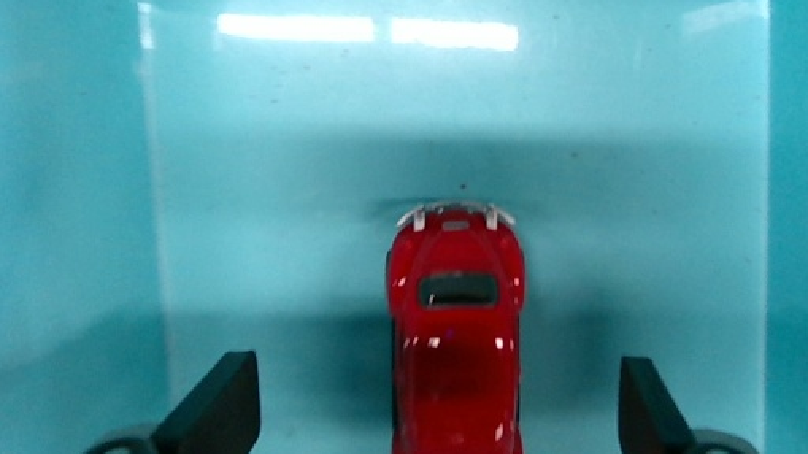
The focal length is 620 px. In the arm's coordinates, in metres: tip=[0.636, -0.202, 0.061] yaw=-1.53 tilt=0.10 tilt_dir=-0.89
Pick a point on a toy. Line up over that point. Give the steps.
Toy: pixel (454, 264)
Spot straight below the gripper: (442, 341)
Error right in the picture ≈ 0.004 m
Error up in the picture ≈ 0.022 m
Picture right, in the arm's axes = (cos(yaw), sin(yaw)) = (cos(-1.53), sin(-1.53)) = (0.041, -0.999)
Picture up, in the arm's axes = (-sin(yaw), cos(yaw)) = (0.999, 0.041)
Move = error right × picture right + error up × picture up = 0.004 × (0.041, -0.999) + 0.022 × (0.999, 0.041) = (0.022, -0.003) m
New position = tip + move = (0.636, -0.202) + (0.022, -0.003) = (0.658, -0.205) m
Distance to move = √(0.022² + (-0.003)²) = 0.022 m
Already lined up (within 0.02 m)? 0.022 ≥ 0.02, so no
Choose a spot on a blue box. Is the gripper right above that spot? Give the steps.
Blue box: pixel (688, 35)
Spot straight below the gripper: (442, 341)
Error right in the picture ≈ 0.090 m
Error up in the picture ≈ 0.096 m
Picture right, in the arm's axes = (cos(yaw), sin(yaw)) = (cos(-1.53), sin(-1.53)) = (0.041, -0.999)
Picture up, in the arm's axes = (-sin(yaw), cos(yaw)) = (0.999, 0.041)
Move = error right × picture right + error up × picture up = 0.090 × (0.041, -0.999) + 0.096 × (0.999, 0.041) = (0.100, -0.086) m
New position = tip + move = (0.636, -0.202) + (0.100, -0.086) = (0.736, -0.288) m
Distance to move = √(0.100² + (-0.086)²) = 0.132 m
Lined up (within 0.02 m)? 0.132 ≥ 0.02, so no
